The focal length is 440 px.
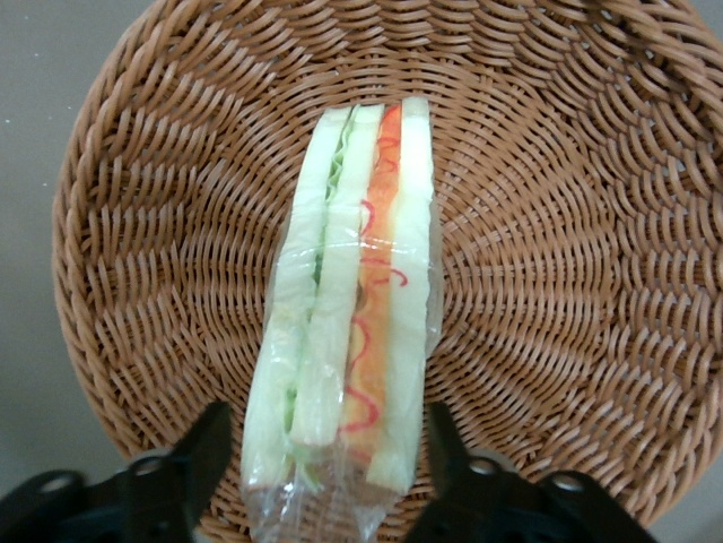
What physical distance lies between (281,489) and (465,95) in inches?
6.89

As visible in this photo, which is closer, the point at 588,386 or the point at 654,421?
the point at 654,421

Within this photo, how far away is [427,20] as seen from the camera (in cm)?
18.2

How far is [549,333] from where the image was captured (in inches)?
8.47

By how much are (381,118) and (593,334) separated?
0.14m

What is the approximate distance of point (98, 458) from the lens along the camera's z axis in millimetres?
271

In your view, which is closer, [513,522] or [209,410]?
[513,522]

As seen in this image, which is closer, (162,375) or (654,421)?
(654,421)

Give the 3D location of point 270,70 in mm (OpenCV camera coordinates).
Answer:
(-42, -93, 196)

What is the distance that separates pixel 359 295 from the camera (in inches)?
5.20

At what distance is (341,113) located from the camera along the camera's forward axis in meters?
0.18

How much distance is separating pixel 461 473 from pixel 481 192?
135 mm

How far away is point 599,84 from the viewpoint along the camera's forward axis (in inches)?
6.83

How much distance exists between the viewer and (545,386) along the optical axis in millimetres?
220

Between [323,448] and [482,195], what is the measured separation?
0.463 feet

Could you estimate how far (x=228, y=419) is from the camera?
0.15 meters

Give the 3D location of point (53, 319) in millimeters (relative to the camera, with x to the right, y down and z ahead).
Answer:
(-182, 25, 255)

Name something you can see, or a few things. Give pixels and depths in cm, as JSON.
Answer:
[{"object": "reddish-brown wicker basket", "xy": [542, 284], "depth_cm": 21.0}, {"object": "wrapped sandwich", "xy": [345, 295], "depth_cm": 13.2}]
